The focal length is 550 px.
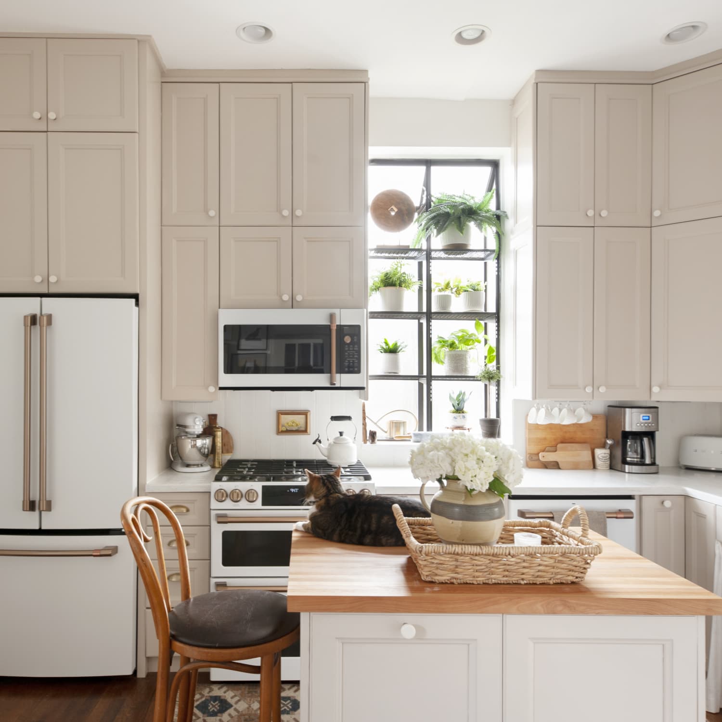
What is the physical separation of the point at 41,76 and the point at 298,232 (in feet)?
4.45

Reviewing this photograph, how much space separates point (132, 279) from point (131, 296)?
0.09m

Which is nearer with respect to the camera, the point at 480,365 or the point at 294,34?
the point at 294,34

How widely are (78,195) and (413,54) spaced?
1.75 metres

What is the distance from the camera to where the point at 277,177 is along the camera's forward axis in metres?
2.88

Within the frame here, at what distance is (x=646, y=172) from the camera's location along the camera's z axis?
2.89 metres

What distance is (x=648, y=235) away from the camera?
114 inches

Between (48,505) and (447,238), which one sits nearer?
(48,505)

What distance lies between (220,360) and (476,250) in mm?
1691

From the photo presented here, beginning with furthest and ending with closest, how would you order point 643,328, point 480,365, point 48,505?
point 480,365 → point 643,328 → point 48,505

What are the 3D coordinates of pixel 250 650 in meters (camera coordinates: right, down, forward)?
(-0.30, 0.80, 1.53)

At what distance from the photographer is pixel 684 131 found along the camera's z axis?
2799 mm

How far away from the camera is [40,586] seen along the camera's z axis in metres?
2.45

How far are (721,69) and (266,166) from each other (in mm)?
2290

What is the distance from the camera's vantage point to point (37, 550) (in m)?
2.45

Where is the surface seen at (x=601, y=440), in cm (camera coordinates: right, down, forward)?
(140, 46, 323)

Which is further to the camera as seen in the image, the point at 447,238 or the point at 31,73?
the point at 447,238

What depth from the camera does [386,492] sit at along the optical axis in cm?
264

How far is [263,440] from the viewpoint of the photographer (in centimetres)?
319

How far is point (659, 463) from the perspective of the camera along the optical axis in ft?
10.6

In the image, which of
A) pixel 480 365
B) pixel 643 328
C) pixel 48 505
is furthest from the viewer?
pixel 480 365

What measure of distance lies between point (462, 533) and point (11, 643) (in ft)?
7.43

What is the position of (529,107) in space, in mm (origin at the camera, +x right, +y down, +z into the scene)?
(899, -1350, 2951)
